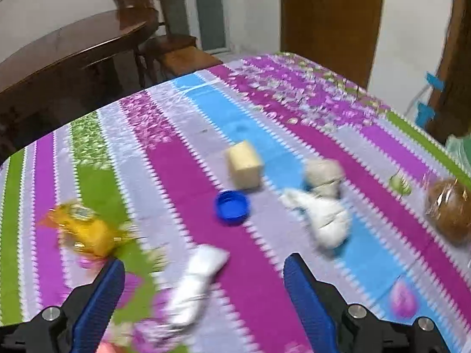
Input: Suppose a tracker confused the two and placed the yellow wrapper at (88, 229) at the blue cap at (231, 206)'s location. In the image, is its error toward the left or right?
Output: right
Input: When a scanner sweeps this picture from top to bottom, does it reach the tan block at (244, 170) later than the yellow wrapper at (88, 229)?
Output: no
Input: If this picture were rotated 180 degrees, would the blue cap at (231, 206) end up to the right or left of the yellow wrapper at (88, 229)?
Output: left
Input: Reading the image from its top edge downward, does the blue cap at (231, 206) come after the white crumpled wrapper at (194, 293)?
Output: no
